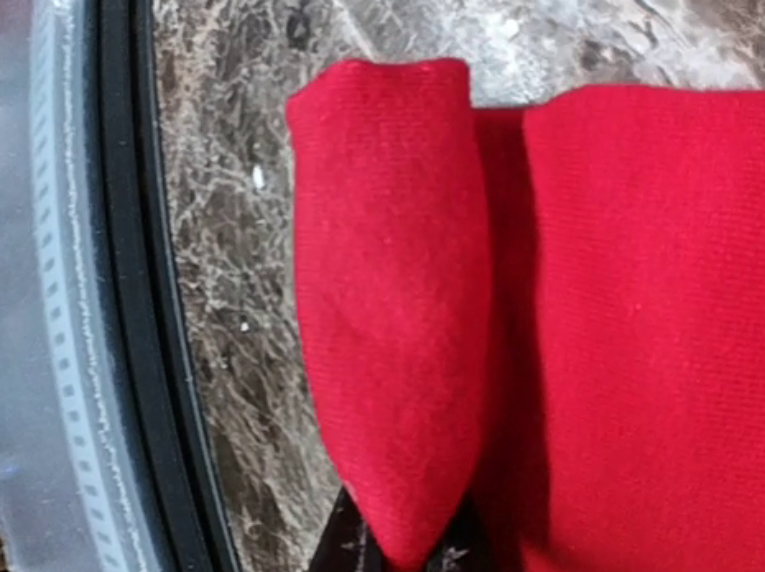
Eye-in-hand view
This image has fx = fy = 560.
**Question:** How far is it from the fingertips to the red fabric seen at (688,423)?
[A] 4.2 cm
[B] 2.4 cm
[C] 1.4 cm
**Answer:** A

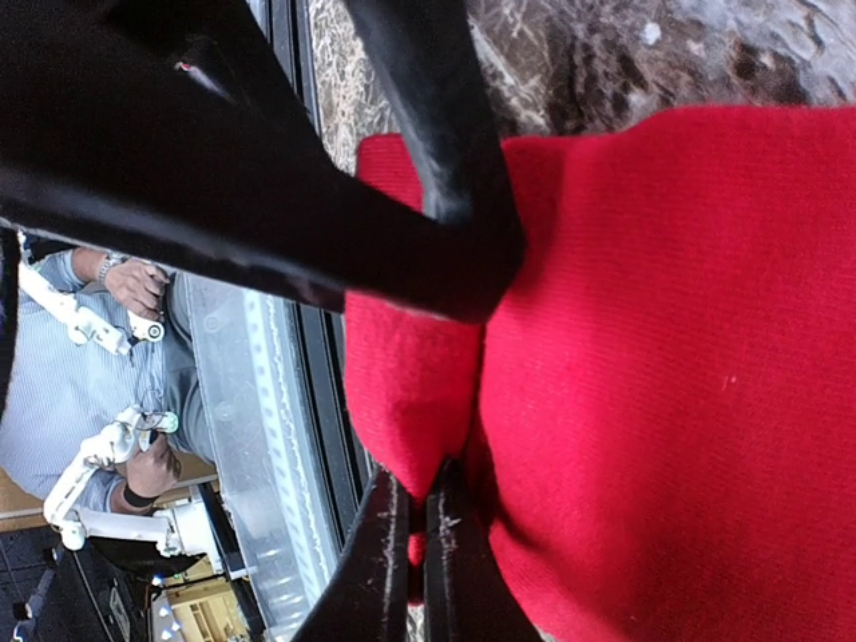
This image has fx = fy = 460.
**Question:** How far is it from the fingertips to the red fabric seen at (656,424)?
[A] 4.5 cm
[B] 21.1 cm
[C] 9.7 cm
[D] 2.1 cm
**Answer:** A

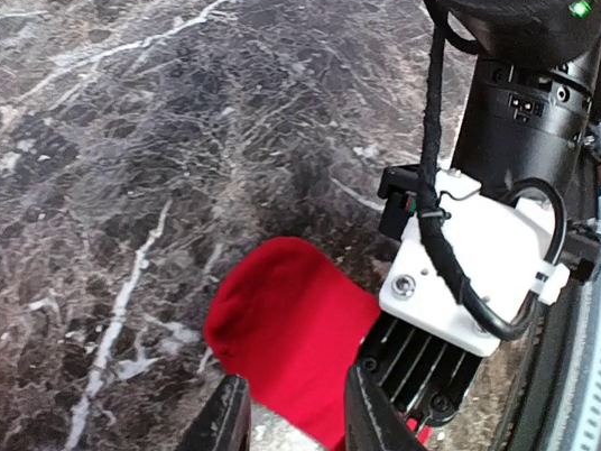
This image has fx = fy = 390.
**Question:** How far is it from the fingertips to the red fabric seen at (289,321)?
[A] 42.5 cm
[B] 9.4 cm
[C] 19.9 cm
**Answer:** B

